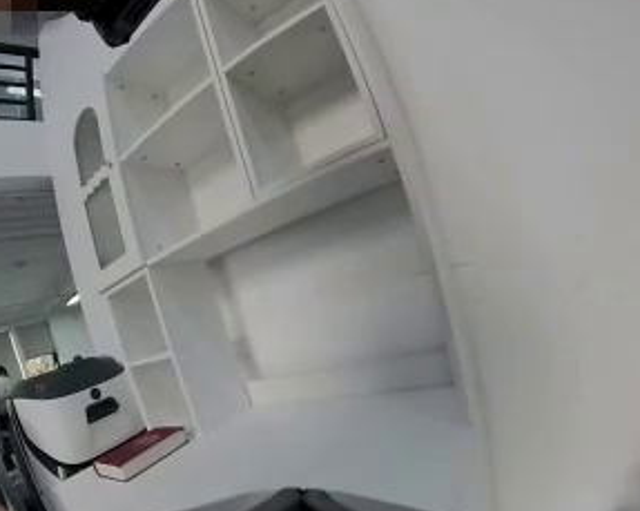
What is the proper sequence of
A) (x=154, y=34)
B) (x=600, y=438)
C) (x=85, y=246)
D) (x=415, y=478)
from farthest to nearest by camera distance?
(x=85, y=246) → (x=154, y=34) → (x=600, y=438) → (x=415, y=478)

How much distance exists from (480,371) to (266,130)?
76.3 centimetres

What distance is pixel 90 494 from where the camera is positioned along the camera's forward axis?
56.0cm

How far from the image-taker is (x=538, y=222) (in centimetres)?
65.9

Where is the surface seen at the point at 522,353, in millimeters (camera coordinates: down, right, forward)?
(204, 465, 679)

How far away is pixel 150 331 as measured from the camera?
1.061m

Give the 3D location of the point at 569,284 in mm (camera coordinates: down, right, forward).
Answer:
(39, 527, 626)

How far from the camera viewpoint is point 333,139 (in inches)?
34.08

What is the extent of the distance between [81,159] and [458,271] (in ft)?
3.883

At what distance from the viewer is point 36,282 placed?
404.5 centimetres

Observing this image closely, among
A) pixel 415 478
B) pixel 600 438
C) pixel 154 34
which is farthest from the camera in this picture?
pixel 154 34

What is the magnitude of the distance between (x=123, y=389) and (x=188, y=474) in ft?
3.230

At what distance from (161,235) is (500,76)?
945 millimetres

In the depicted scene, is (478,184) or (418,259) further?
(418,259)

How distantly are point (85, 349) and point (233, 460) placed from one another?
732.9 centimetres

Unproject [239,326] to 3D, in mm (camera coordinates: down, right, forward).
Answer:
(237, -274, 1102)

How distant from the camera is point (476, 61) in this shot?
70.0 centimetres

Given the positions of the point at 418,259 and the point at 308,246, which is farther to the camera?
the point at 308,246

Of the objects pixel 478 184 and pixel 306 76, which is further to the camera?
pixel 306 76

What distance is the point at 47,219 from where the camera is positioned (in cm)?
261.2

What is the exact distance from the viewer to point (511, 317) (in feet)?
2.273

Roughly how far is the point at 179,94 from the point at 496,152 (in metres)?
0.992

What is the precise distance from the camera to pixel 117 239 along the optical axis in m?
0.904
